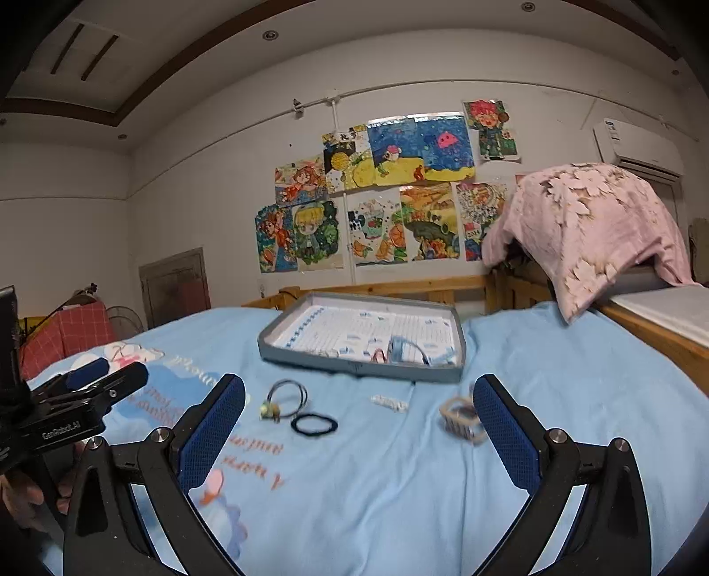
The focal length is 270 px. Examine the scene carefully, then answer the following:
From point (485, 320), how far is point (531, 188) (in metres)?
0.388

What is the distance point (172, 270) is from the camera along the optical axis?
1.716 m

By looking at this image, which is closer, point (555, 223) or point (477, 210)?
point (555, 223)

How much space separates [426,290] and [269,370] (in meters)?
0.925

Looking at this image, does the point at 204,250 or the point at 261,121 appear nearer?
the point at 261,121

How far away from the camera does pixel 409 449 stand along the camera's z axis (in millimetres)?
250

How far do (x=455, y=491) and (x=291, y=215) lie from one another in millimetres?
1425

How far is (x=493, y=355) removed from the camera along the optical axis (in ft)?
1.327

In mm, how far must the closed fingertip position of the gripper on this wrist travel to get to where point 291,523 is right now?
146

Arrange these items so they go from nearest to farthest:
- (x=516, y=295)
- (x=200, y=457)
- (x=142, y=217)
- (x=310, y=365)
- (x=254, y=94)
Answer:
1. (x=200, y=457)
2. (x=310, y=365)
3. (x=516, y=295)
4. (x=254, y=94)
5. (x=142, y=217)

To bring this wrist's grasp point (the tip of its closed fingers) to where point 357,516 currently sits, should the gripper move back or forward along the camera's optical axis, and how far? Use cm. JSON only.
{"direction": "forward", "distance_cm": 3.8}

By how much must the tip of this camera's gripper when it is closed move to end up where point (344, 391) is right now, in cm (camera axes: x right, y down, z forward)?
(-1.9, 10.0, 25.8)

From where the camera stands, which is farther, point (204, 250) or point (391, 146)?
point (204, 250)

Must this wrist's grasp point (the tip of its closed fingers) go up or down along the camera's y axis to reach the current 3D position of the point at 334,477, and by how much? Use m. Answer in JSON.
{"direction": "down", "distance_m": 0.129}

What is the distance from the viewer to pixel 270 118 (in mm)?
1324

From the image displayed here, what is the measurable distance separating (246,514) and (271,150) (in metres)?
1.635

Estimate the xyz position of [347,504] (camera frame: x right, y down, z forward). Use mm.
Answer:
(-8, 171, 180)

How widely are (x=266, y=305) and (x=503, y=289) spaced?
107.5cm

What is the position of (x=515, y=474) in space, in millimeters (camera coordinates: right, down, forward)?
(50, 55, 62)

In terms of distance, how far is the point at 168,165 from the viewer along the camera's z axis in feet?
5.228

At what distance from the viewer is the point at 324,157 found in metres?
1.288

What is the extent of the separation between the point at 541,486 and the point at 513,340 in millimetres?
432

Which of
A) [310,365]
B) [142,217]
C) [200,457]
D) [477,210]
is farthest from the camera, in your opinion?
[142,217]

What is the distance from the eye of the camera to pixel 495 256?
967mm

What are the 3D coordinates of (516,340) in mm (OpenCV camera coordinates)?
(272, 71, 403)

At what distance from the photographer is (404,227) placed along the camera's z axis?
1255 millimetres

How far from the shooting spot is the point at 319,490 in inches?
7.65
